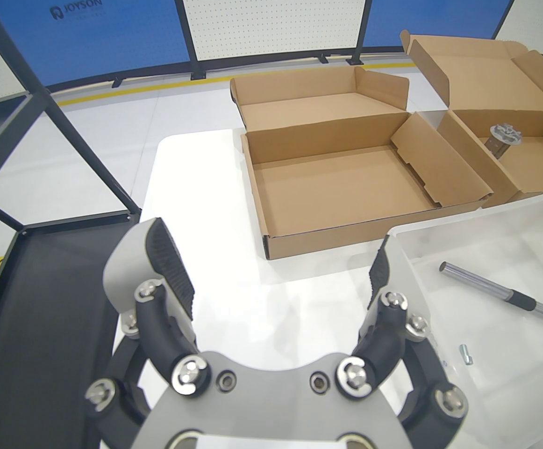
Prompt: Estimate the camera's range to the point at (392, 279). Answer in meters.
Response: 0.095 meters

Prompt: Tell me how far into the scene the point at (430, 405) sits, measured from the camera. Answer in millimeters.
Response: 63 millimeters

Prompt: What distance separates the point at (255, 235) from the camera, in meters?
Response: 0.343 meters

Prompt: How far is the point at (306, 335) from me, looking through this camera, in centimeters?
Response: 26.5 centimeters

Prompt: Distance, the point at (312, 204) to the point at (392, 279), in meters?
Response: 0.293 meters

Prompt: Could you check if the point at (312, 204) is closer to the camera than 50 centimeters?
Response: Yes

